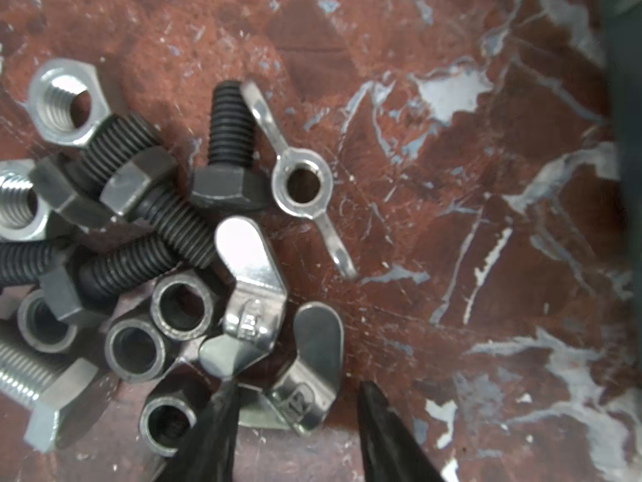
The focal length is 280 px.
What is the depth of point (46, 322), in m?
0.096
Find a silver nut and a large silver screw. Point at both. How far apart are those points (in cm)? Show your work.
Silver nut: at (64, 78), depth ≈ 8.6 cm
Large silver screw: at (64, 390), depth ≈ 8.5 cm
Offset across the image ≈ 8.9 cm
Depth offset = 8.6 - 8.5 = 0.1 cm
Straight-line distance = √(offset across the image² + depth offset²) = √(8.9² + 0.1²) = 8.9 cm
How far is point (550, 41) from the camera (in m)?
0.085
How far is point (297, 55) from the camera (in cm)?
9.1
